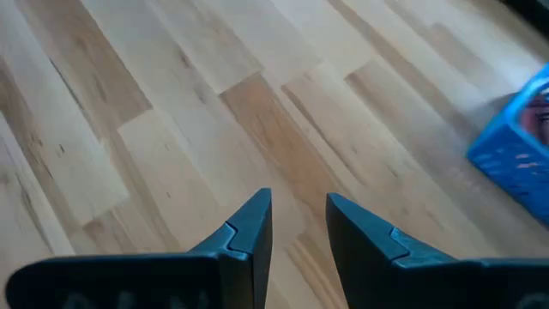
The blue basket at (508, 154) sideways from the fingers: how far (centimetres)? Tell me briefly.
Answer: Around 13.3 cm right.
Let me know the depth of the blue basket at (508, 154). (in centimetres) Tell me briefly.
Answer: Close to 17.4 cm.
